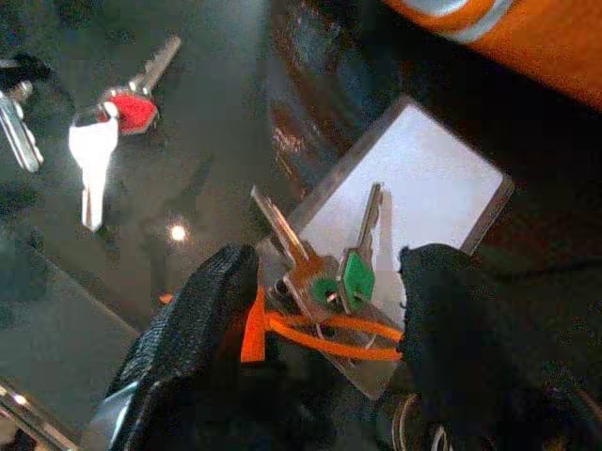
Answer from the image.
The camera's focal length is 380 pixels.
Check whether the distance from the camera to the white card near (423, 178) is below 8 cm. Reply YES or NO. NO
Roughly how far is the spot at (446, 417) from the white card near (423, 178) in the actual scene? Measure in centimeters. 9.7 cm
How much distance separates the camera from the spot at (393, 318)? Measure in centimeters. 12.9 cm
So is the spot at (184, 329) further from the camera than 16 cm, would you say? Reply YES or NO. NO
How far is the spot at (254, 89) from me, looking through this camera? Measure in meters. 0.155 m
